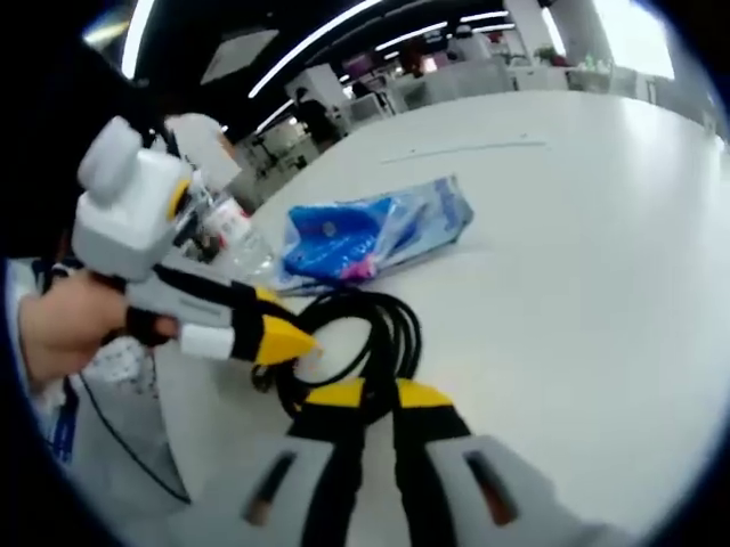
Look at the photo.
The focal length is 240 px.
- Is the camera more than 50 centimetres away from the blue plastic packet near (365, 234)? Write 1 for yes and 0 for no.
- 0
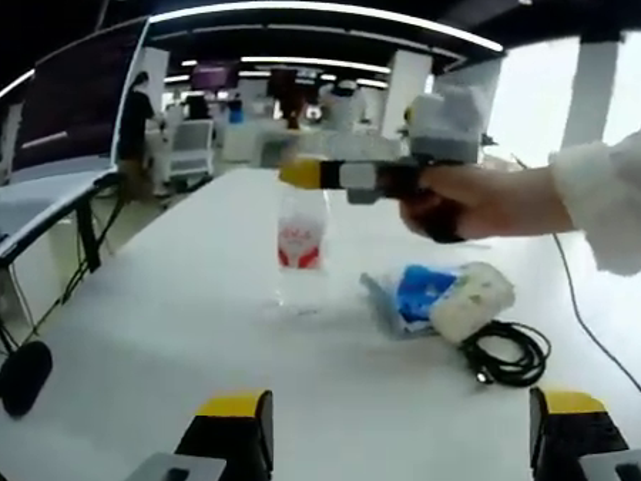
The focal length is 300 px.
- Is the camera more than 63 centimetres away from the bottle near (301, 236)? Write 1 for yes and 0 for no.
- 0
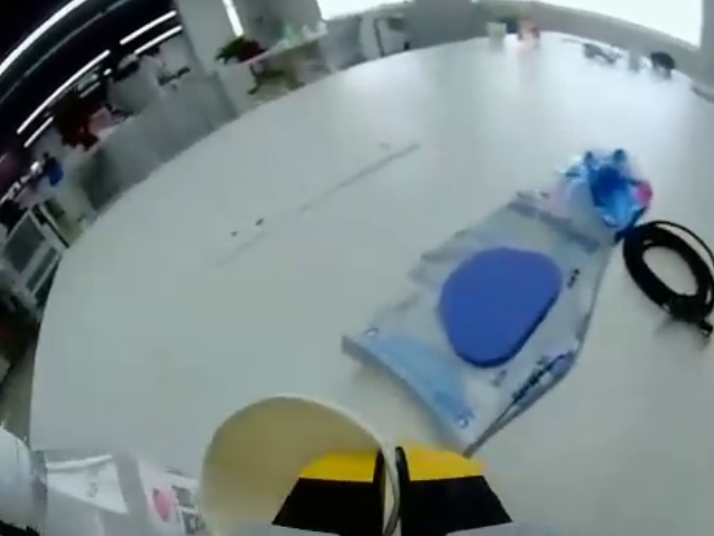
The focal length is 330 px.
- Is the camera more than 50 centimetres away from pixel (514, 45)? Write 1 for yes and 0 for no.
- 1
